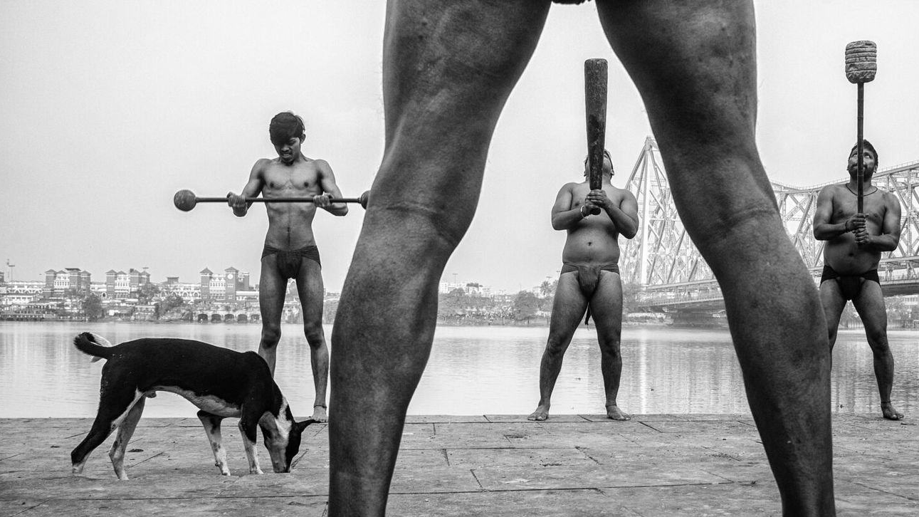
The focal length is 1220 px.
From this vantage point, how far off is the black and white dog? I'd say 4.46 m.
